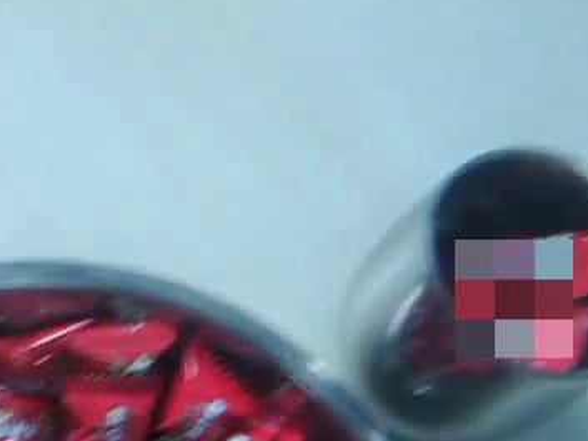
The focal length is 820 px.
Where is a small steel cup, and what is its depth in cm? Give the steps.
Location: (435, 396)
Endpoints: (421, 204), (571, 400)
Size in pixels = sqrt((571 - 421)**2 + (400 - 204)**2) = 247 px
Physical size ~ 6.4 cm
Depth = focal length * physical size / size in pixels = 820 * 6.4 / 247 = 21.2 cm
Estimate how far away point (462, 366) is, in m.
0.215
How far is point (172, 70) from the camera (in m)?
0.315
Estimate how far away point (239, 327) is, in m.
0.240
